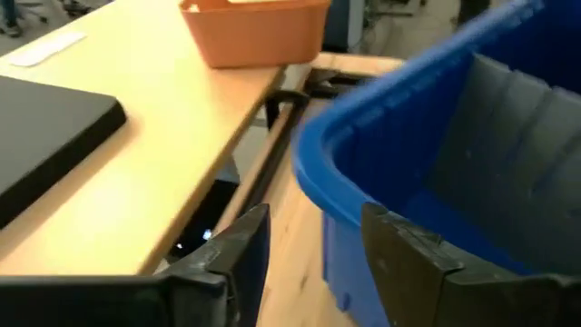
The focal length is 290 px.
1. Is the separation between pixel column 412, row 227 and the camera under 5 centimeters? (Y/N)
N
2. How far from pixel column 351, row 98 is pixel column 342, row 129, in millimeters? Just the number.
27
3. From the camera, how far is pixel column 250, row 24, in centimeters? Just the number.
50.1
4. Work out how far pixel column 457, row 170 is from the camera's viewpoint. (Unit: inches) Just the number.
12.7
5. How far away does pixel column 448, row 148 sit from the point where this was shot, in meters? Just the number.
0.322
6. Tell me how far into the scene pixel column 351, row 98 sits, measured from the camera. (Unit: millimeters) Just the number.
216
